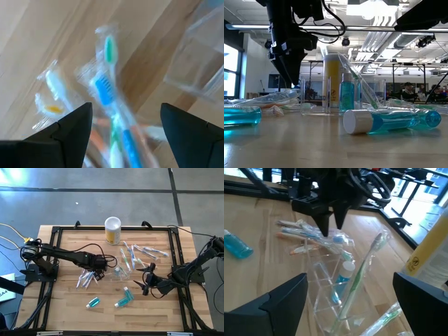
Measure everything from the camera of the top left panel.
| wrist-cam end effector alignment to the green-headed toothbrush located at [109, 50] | 1.2 centimeters left and 3.4 centimeters up |
